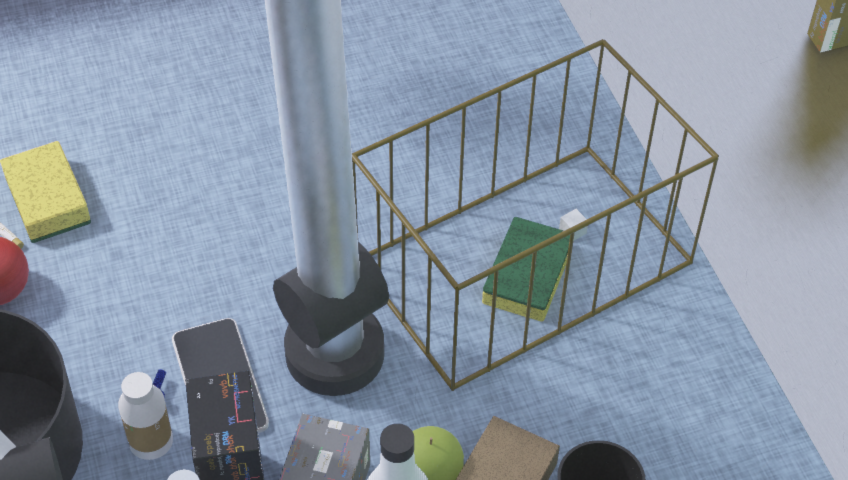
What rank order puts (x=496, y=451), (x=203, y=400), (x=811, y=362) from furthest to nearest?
(x=811, y=362) → (x=496, y=451) → (x=203, y=400)

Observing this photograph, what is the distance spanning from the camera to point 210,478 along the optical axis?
1424mm

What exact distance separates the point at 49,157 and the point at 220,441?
529 mm

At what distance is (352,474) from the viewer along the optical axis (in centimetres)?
148.0

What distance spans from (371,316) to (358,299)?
0.371 ft

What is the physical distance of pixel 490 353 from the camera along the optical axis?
161.2 centimetres

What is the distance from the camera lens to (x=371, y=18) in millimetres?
1974

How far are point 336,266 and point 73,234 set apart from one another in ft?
1.370

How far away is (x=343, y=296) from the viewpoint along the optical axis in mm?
1519

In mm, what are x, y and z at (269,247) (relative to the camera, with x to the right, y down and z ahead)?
(-176, 9, 1741)

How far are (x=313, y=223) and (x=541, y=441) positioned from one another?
0.333m

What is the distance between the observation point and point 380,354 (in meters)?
1.615

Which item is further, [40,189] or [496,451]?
[40,189]

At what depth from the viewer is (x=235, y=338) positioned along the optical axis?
5.426 ft

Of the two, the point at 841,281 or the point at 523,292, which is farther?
the point at 841,281

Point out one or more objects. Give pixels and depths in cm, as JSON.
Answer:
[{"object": "bottle", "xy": [145, 417], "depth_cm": 151.0}, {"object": "box", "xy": [224, 427], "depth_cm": 141.3}]

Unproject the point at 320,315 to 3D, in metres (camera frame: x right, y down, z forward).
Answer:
(-0.102, 0.075, 1.511)

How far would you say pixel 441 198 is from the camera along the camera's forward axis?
178.9 centimetres
